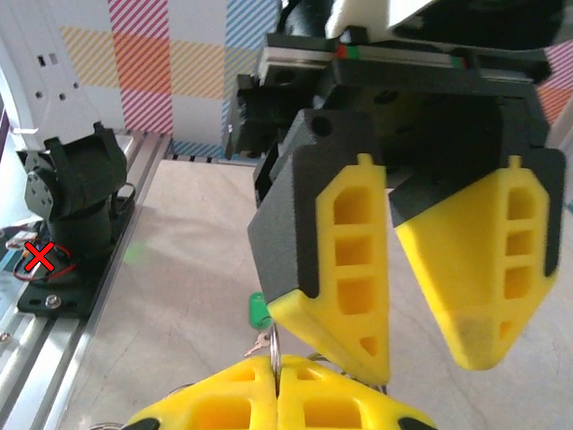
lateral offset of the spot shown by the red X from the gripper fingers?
My estimate is 10.0 in left.
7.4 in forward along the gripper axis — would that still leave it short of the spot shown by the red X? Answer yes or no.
yes
